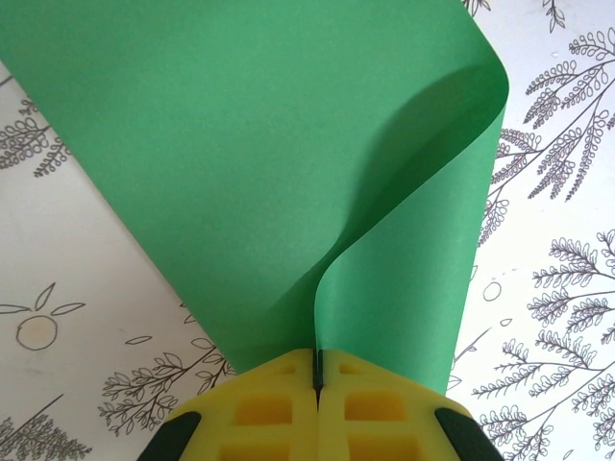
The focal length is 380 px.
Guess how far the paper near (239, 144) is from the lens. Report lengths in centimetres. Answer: 8.5 centimetres.
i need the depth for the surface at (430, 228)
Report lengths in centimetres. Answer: 9.3 centimetres.
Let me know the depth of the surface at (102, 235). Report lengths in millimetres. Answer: 84 millimetres.
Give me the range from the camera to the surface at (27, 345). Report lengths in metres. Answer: 0.084 metres.
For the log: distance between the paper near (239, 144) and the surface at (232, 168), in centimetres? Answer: 0.6 centimetres.
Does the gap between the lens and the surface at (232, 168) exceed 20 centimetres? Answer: No.
